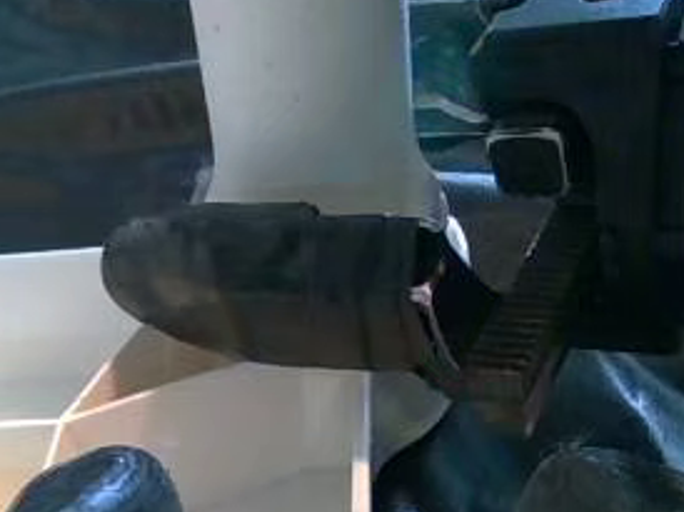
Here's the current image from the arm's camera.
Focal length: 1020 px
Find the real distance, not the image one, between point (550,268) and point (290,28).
~5.1 cm
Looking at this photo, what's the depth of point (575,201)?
~14.4 cm
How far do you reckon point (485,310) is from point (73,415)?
~6.6 cm
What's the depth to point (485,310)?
~14.3 cm
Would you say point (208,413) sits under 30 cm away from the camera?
Yes
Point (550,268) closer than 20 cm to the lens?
Yes
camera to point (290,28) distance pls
~15.2 cm
